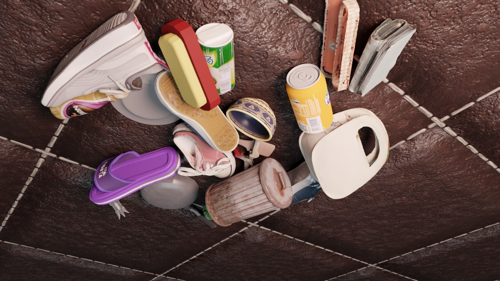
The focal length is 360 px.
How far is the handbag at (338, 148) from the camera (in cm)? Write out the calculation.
Opposite edges: (310, 172), (385, 128)
True size across the view ≈ 20.6 cm
Size in pixels = √((385 − 310)² + (172 − 128)²) = 87 px
Depth = focal length × true size / size in pixels = 360 × 20.6 / 87 = 85.2 cm
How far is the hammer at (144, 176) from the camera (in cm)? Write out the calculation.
Opposite edges: (109, 203), (175, 149)
True size across the view ≈ 23.6 cm
Size in pixels = √((175 − 109)² + (203 − 149)²) = 85 px
Depth = focal length × true size / size in pixels = 360 × 23.6 / 85 = 100.0 cm
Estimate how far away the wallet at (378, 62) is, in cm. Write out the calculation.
Opposite edges: (401, 19), (355, 92)
True size across the view ≈ 16.0 cm
Size in pixels = √((401 − 355)² + (92 − 19)²) = 86 px
Depth = focal length × true size / size in pixels = 360 × 16.0 / 86 = 67.0 cm
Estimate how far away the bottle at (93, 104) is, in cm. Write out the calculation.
Opposite edges: (54, 116), (127, 92)
True size across the view ≈ 16.1 cm
Size in pixels = √((127 − 54)² + (116 − 92)²) = 77 px
Depth = focal length × true size / size in pixels = 360 × 16.1 / 77 = 75.3 cm
